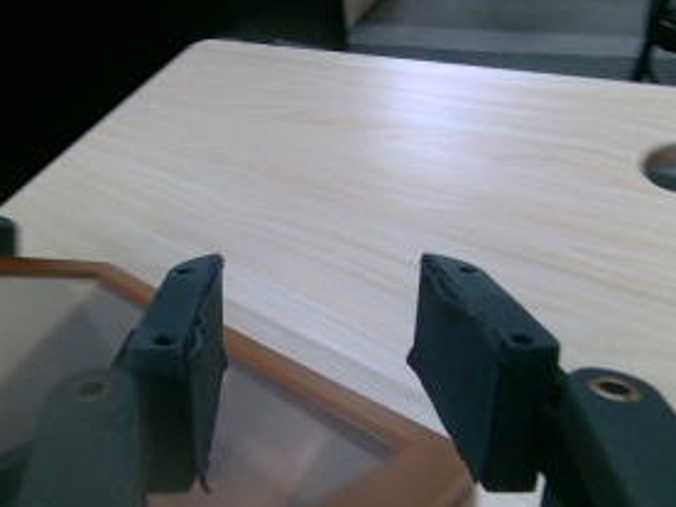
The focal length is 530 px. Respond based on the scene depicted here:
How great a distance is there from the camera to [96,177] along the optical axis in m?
0.526

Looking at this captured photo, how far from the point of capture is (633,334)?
0.305m

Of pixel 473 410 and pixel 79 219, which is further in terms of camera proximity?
pixel 79 219

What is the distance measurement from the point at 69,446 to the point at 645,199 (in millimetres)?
384

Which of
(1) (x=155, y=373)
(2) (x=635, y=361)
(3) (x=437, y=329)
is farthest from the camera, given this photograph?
(2) (x=635, y=361)

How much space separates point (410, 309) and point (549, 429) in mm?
268

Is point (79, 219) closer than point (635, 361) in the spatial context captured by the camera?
No

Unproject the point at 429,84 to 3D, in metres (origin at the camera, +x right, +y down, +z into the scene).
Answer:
(0.082, -0.154, 0.499)

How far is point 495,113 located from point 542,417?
16.14 inches

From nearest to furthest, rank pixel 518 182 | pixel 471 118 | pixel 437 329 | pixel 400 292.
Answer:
pixel 437 329 < pixel 400 292 < pixel 518 182 < pixel 471 118

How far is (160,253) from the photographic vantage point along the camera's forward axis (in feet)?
1.403

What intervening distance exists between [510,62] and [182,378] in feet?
5.618

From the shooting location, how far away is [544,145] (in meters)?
0.415

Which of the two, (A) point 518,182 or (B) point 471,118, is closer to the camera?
(A) point 518,182

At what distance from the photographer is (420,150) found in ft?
1.449

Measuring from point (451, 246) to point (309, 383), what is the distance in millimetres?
161

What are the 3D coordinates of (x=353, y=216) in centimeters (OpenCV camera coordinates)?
(1.1, -2.8, 40.9)

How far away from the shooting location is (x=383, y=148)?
17.92 inches

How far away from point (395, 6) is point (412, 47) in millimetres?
242

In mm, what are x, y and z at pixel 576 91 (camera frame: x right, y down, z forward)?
(187, -128, 446)

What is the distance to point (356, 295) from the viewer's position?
14.15 inches

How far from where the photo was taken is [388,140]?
46.0 cm

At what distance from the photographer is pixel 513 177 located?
1.315ft
